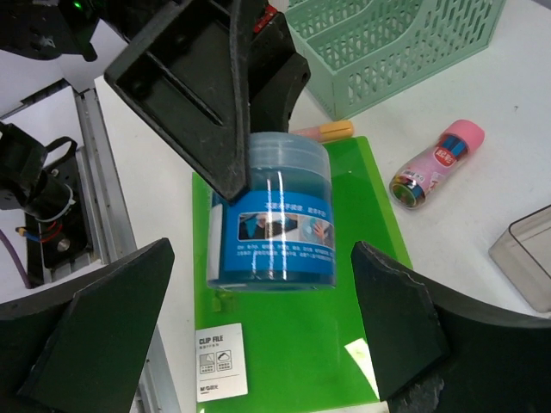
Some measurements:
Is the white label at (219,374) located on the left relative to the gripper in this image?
yes

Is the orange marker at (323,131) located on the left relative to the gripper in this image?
no

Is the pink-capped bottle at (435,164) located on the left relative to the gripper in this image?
no

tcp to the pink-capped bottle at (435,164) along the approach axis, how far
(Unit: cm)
around 19.6cm

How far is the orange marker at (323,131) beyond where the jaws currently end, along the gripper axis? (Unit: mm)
around 297mm

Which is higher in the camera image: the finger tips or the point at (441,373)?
the finger tips

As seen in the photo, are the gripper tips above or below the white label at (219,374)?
above

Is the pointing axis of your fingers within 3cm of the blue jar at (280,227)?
yes

